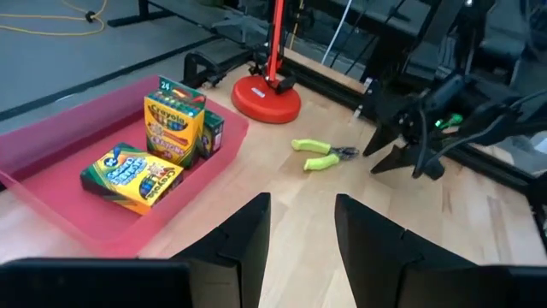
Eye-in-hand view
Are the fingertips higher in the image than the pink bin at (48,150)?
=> No.
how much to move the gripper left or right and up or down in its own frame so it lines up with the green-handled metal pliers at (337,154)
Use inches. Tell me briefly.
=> It's 4.0 inches right and 4.6 inches down.
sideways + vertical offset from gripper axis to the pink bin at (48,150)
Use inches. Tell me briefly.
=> Move the gripper 11.7 inches left and 2.1 inches down.
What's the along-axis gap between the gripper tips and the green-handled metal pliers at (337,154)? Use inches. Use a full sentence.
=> The along-axis distance from the fingertips to the green-handled metal pliers at (337,154) works out to 15.4 inches.
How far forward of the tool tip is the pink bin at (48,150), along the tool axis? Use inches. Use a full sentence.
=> In the pointing direction, the distance still to close between the jaws and the pink bin at (48,150) is 9.0 inches.
